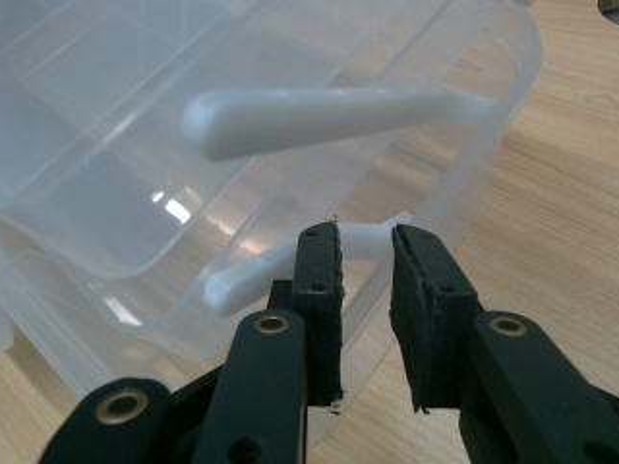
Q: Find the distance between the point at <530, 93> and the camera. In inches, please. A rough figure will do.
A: About 10 in.
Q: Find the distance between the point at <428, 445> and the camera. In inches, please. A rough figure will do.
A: About 7 in.
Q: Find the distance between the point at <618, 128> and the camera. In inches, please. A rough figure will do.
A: About 9 in.
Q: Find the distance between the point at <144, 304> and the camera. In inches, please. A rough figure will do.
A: About 9 in.
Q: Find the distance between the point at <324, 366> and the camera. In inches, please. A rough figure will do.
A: About 3 in.
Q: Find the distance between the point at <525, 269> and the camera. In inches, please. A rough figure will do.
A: About 8 in.
